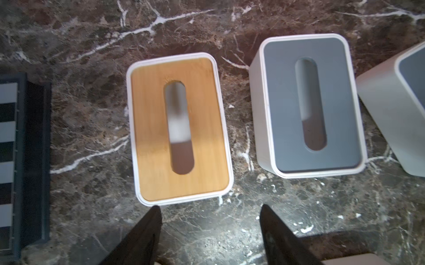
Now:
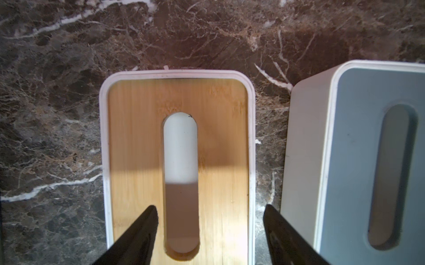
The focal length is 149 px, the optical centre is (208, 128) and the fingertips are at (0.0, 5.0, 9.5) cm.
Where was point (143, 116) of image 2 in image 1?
[152, 87]
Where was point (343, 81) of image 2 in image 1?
[267, 49]
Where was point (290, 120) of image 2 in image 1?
[250, 88]
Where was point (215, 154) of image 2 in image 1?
[197, 101]
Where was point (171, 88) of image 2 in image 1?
[167, 67]
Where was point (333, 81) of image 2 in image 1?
[262, 51]
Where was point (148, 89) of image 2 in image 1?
[154, 70]
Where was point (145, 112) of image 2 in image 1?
[153, 84]
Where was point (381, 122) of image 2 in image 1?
[295, 70]
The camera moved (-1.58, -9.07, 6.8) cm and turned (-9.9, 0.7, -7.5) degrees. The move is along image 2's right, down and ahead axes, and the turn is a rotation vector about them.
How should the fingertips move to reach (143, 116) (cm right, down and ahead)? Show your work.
Match in image 1: (152, 87)
Lens distortion: small
Corrected for the turn = (152, 87) rotated by (9.9, -0.7, 7.5) degrees = (154, 50)
Disparity in y = 50 - 116 = -66 px
Pixels from centre = 50 - 128 = -78 px
Depth = (focal length * move down - pixels from centre * move ahead) / disparity = (149 * (-9.07) - (-78) * 6.8) / (-66) = (-1351.43 - (-530.4)) / (-66) = -821.03 / (-66) = 12.4 cm
Right of the camera = (x - centre x) * depth / focal length = (143 - 208) * 12.4 / 149 = -5.4 cm
Down from the camera = (y - centre y) * depth / focal length = (116 - 128) * 12.4 / 149 = -1.0 cm
Offset = (right, down, depth) - fingertips = (-5.4, -1.0, 12.4) - (0.0, 5.0, 9.5) = (-5.4, -6.0, 2.9) cm
Would the fingertips close on that exact spot? no
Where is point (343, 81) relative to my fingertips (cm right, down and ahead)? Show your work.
Match in image 1: (267, 49)
Lens distortion: small
Corrected for the turn = (267, 49) rotated by (9.9, -0.7, 7.5) degrees = (284, 23)
Disparity in x = 284 - 343 = -59 px
Pixels from centre = 284 - 208 = 76 px
Depth = (focal length * move right - pixels from centre * move ahead) / disparity = (149 * (-1.58) - 76 * 6.8) / (-59) = (-235.42 - 516.8) / (-59) = -752.22 / (-59) = 12.7 cm
Right of the camera: about 11.5 cm
Down from the camera: about -3.8 cm
Offset = (right, down, depth) - fingertips = (11.5, -3.8, 12.7) - (0.0, 5.0, 9.5) = (11.5, -8.8, 3.2) cm
Would the fingertips close on that exact spot? no
